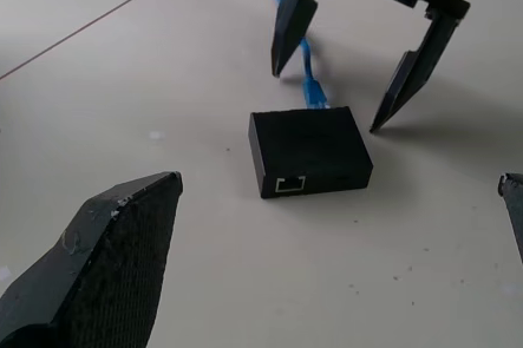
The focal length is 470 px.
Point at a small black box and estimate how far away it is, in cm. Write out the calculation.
Position in the image: (307, 150)
Edges: (253, 156), (364, 145)
Apparent size = √((364 − 253)² + (156 − 145)²) = 112 px
Real size ≈ 5.8 cm
Depth = focal length × real size ÷ apparent size = 470 × 5.8 ÷ 112 = 24.3 cm
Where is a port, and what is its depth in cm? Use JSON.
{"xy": [287, 184], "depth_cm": 23.1}
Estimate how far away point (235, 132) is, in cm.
26.3
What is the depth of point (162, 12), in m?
0.345
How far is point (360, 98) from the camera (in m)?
0.293
